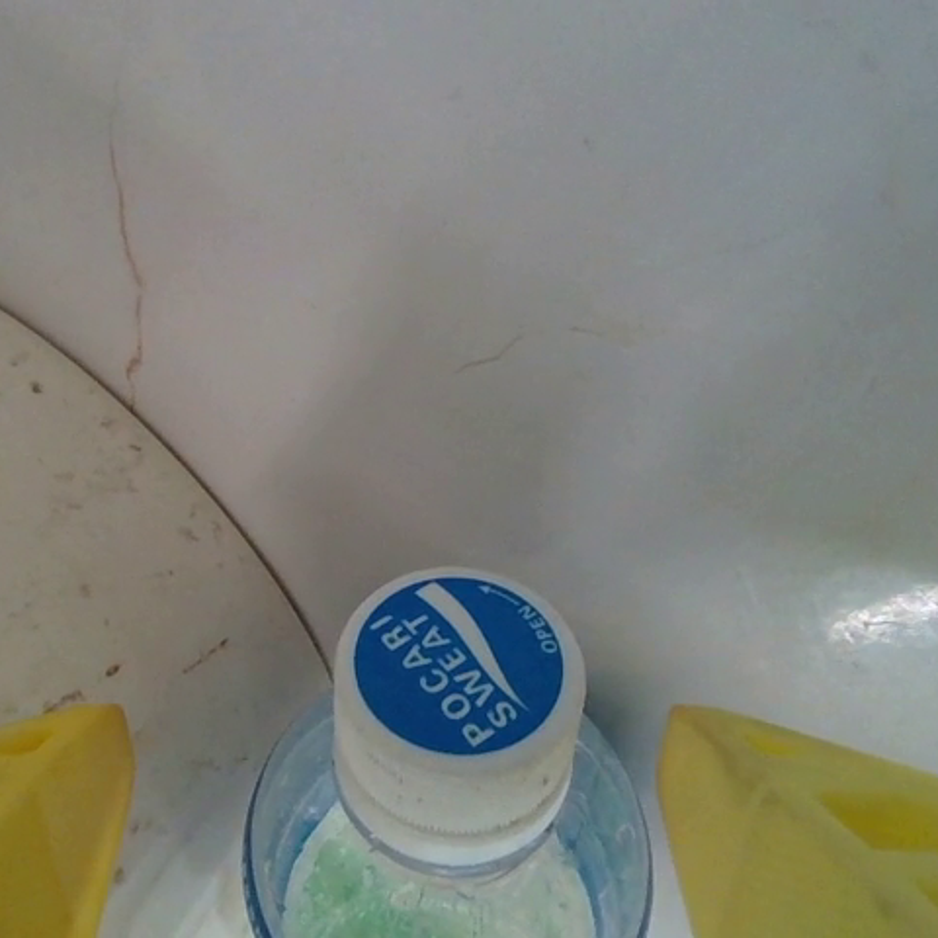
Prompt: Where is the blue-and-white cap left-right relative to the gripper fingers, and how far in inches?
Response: From here, 0.3 in to the right.

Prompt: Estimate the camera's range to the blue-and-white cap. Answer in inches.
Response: Around 3.6 in.

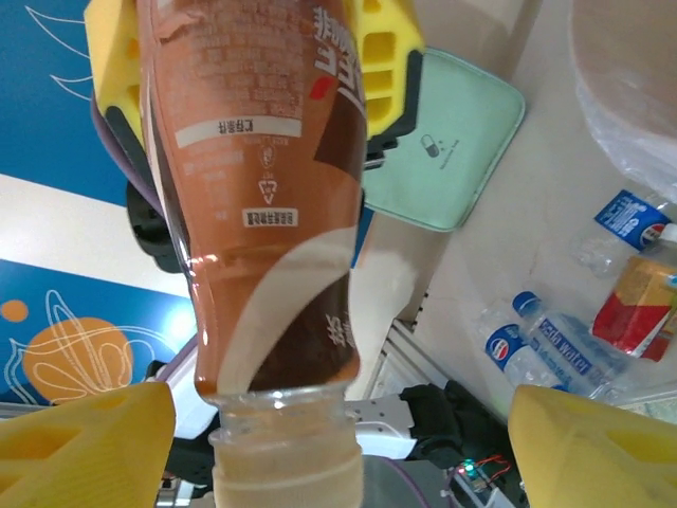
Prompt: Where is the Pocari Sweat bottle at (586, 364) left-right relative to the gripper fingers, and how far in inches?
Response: From here, 9.9 in to the right.

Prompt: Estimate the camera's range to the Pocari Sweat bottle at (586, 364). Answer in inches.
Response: Around 16.6 in.

